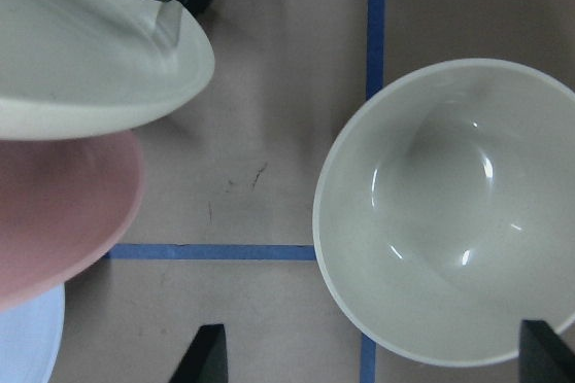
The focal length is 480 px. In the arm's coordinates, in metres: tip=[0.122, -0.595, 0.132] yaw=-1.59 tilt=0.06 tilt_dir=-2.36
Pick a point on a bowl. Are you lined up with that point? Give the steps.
Bowl: at (470, 198)
Where the gripper would land: (348, 236)
Error right in the image ≈ 0.079 m
Error up in the image ≈ 0.011 m
Image right, in the arm's axes = (cos(yaw), sin(yaw)) = (cos(-1.59), sin(-1.59)) = (-0.019, -1.000)
Image up, in the arm's axes = (-sin(yaw), cos(yaw)) = (1.000, -0.019)
Move = error right · image right + error up · image up = 0.079 · (-0.019, -1.000) + 0.011 · (1.000, -0.019) = (0.009, -0.079) m
New position = tip + move = (0.122, -0.595) + (0.009, -0.079) = (0.131, -0.674) m
Length of the move = √(0.009² + (-0.079)²) = 0.080 m
Lined up (within 0.02 m)? 0.080 ≥ 0.02, so no
